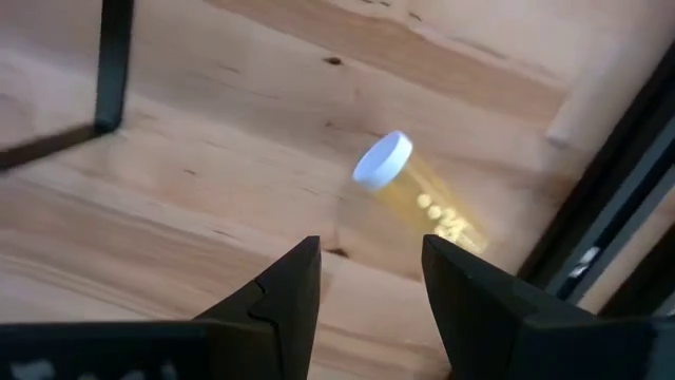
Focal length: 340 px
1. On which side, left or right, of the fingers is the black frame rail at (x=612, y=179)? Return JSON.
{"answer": "right"}
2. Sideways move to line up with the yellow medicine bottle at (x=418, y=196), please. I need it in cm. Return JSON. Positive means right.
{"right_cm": 2.4}
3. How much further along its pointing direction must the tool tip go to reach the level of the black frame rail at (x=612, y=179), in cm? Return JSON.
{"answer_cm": 3.9}
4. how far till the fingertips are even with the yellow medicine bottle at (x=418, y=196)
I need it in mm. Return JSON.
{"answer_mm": 53}
